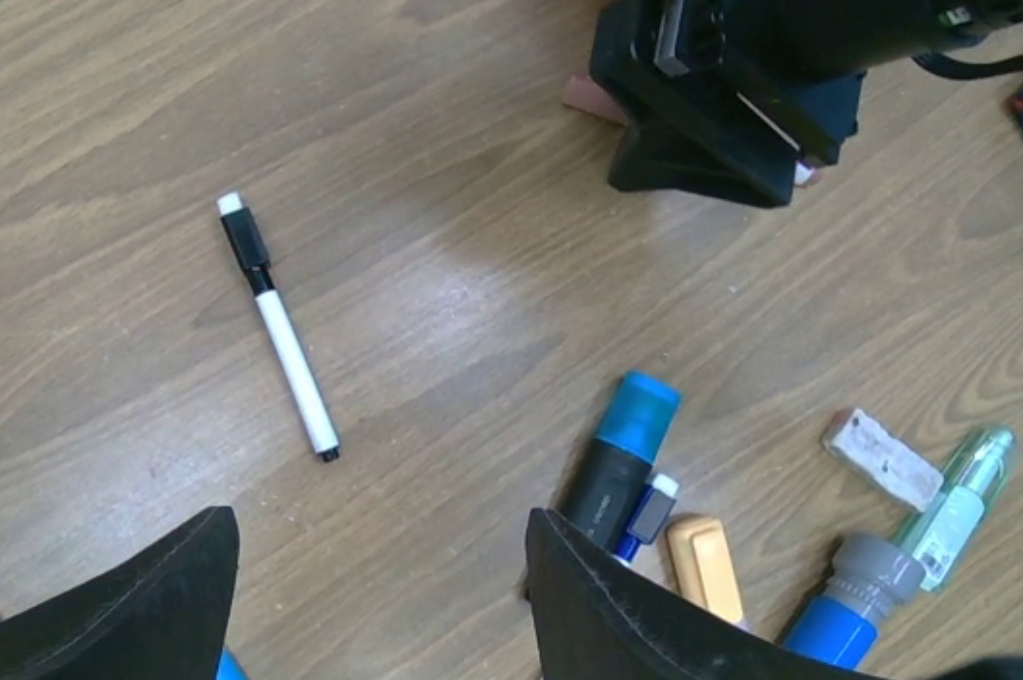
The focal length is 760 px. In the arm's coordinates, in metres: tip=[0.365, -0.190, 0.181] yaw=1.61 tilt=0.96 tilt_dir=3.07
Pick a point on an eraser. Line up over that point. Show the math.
Eraser: pixel (857, 439)
Going straight down, the gripper lands at: (338, 507)
Gap right in the image: about 0.227 m
Gap up in the image: about 0.028 m
Image right, in the arm's axes = (cos(yaw), sin(yaw)) = (cos(1.61), sin(1.61)) = (-0.039, 0.999)
Image up, in the arm's axes = (-sin(yaw), cos(yaw)) = (-0.999, -0.039)
Move = gap right * image right + gap up * image up = 0.227 * (-0.039, 0.999) + 0.028 * (-0.999, -0.039) = (-0.037, 0.226) m
New position = tip + move = (0.365, -0.190) + (-0.037, 0.226) = (0.328, 0.036) m
Length of the move = sqrt((-0.037)^2 + 0.226^2) = 0.229 m
Lined up already (within 0.02 m)? 0.229 >= 0.02, so no
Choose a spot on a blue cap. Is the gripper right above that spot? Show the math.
Blue cap: pixel (643, 410)
Going straight down, the gripper lands at: (338, 507)
Gap right in the image: about 0.124 m
Gap up in the image: about 0.039 m
Image right, in the arm's axes = (cos(yaw), sin(yaw)) = (cos(1.61), sin(1.61)) = (-0.039, 0.999)
Image up, in the arm's axes = (-sin(yaw), cos(yaw)) = (-0.999, -0.039)
Move = gap right * image right + gap up * image up = 0.124 * (-0.039, 0.999) + 0.039 * (-0.999, -0.039) = (-0.044, 0.122) m
New position = tip + move = (0.365, -0.190) + (-0.044, 0.122) = (0.321, -0.068) m
Length of the move = sqrt((-0.044)^2 + 0.122^2) = 0.130 m
Lined up (within 0.02 m)? 0.130 >= 0.02, so no
